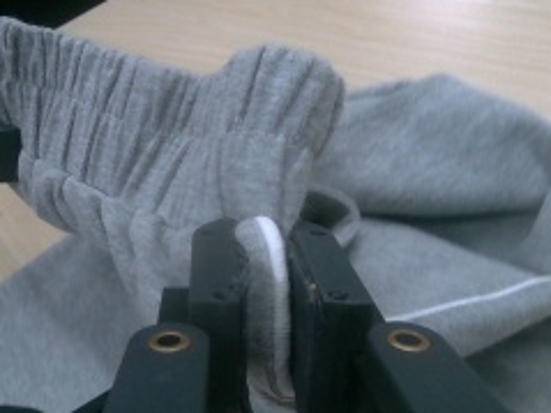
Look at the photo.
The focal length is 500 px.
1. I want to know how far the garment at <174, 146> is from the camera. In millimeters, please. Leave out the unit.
156
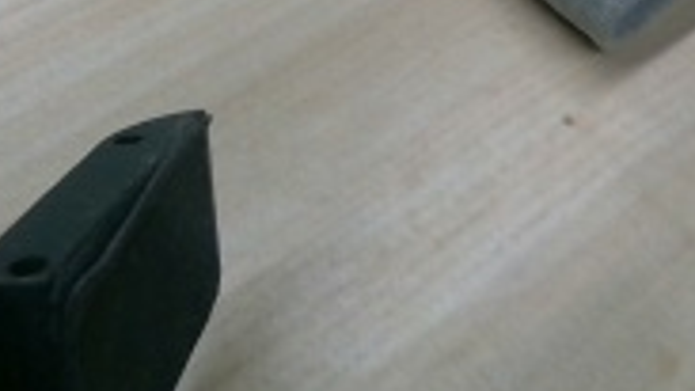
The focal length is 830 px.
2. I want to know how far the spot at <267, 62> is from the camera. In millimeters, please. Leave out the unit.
141
